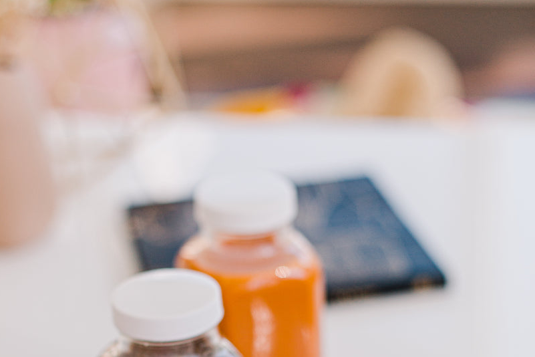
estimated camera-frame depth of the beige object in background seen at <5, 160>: 99.5 cm
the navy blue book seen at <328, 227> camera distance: 101.3 cm
